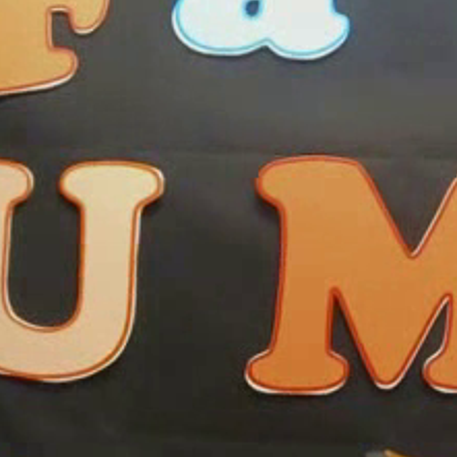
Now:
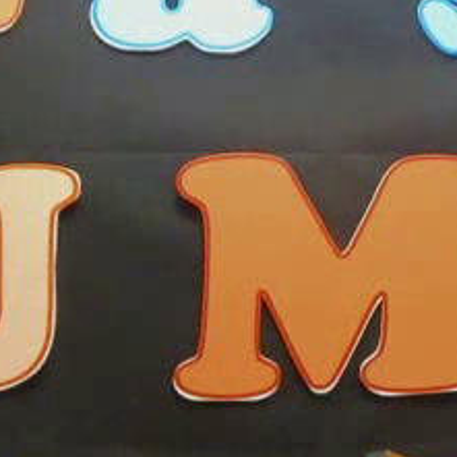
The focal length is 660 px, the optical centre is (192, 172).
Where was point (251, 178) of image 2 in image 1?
[327, 180]
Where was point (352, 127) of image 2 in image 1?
[424, 133]
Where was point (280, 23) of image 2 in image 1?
[356, 32]
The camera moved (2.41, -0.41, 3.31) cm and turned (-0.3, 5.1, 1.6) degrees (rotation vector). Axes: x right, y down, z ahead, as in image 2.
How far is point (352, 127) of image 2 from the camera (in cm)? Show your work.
Same point in image 1: (424, 133)
Lens distortion: too large to triangulate
Depth ≈ 77.4 cm
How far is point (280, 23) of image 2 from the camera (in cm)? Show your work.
Same point in image 1: (356, 32)
Lens distortion: too large to triangulate
Depth ≈ 82.4 cm
